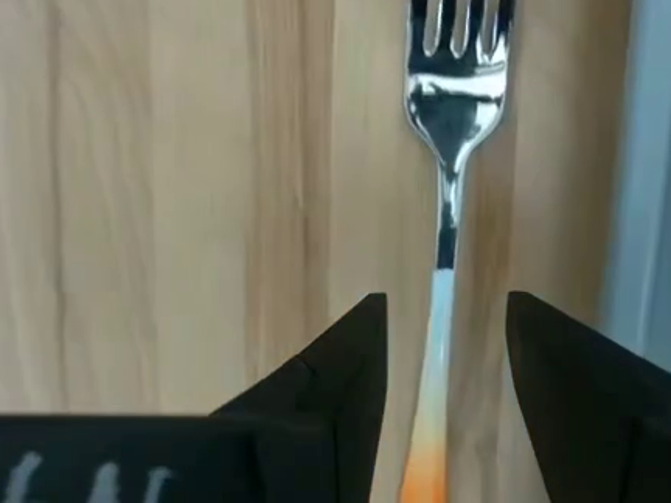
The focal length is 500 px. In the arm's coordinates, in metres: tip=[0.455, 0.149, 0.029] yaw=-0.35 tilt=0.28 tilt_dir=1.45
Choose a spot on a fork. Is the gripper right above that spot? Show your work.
Fork: pixel (454, 75)
Going straight down, the gripper lands at: (441, 281)
Gap right in the picture ≈ 0.003 m
Gap up in the picture ≈ 0.056 m
Picture right, in the arm's axes = (cos(yaw), sin(yaw)) = (cos(-0.35), sin(-0.35)) = (0.939, -0.343)
Picture up, in the arm's axes = (-sin(yaw), cos(yaw)) = (0.343, 0.939)
Move = gap right × picture right + gap up × picture up = 0.003 × (0.939, -0.343) + 0.056 × (0.343, 0.939) = (0.022, 0.052) m
Goal = tip + move = (0.455, 0.149) + (0.022, 0.052) = (0.477, 0.201) m
Length of the move = √(0.022² + 0.052²) = 0.056 m
Lined up (within 0.02 m)? 0.056 ≥ 0.02, so no
